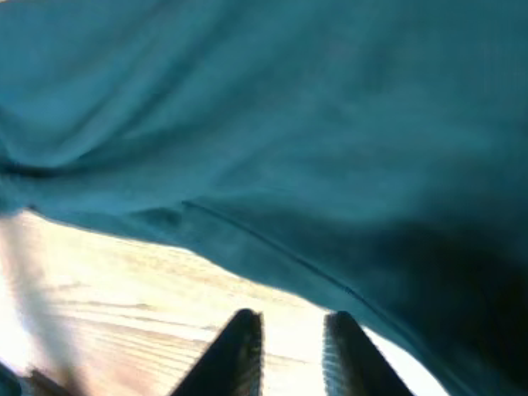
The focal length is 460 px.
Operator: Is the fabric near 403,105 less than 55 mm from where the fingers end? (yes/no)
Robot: No.
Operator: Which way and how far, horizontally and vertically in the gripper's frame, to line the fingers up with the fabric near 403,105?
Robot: 34 mm to the right / 29 mm up.
